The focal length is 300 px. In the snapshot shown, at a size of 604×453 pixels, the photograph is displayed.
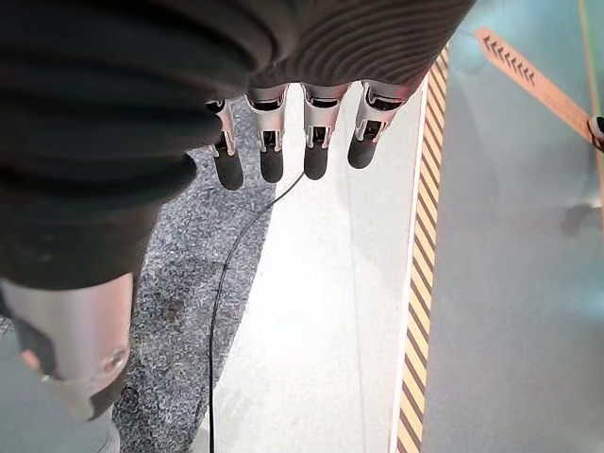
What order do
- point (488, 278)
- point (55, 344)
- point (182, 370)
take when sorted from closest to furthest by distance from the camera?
point (55, 344), point (182, 370), point (488, 278)

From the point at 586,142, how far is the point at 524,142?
576mm

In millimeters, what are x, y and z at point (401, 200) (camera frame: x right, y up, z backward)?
(326, 123, -870)

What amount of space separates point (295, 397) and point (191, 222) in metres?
0.409

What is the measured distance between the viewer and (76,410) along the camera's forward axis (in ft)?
0.290

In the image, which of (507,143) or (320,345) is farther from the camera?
(507,143)

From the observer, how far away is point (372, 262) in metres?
0.777

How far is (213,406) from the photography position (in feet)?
1.755

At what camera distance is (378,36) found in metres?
0.077

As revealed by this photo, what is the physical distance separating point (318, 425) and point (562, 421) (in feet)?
3.229

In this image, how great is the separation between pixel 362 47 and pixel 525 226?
1.349 m

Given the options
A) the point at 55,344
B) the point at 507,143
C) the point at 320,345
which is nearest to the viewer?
the point at 55,344

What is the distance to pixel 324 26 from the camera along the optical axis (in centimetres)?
7.3

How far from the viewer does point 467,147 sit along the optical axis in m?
1.067

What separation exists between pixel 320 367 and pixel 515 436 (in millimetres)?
743

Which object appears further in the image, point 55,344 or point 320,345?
point 320,345

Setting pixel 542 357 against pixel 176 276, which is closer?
pixel 176 276

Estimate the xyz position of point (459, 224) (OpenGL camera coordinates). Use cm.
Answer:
(55.0, 6.1, -97.5)

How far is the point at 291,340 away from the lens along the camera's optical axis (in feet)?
2.049

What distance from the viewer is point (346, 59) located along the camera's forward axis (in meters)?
0.085

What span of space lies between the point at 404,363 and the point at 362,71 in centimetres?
82.2

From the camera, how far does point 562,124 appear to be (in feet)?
4.617

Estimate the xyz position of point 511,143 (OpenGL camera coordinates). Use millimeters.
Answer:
(875, 392, -1190)
